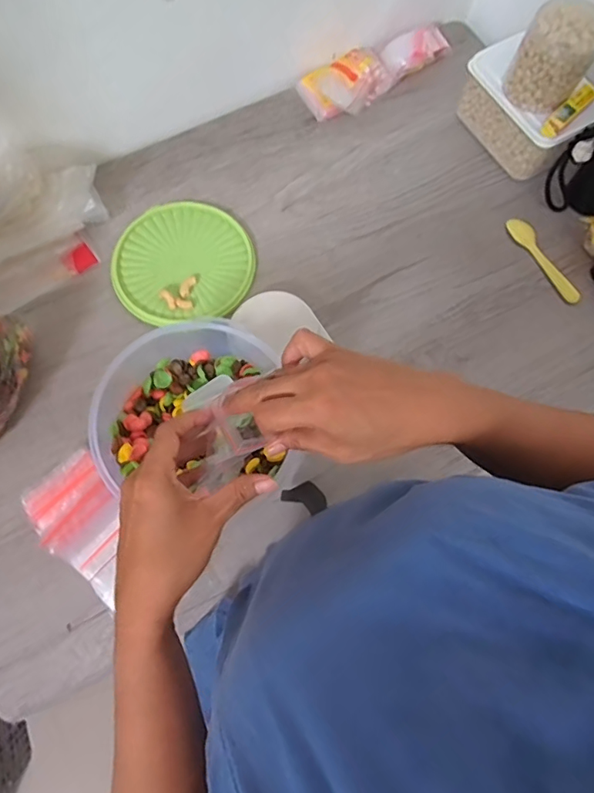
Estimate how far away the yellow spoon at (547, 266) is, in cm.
76.0
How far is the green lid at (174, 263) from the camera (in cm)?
76.0
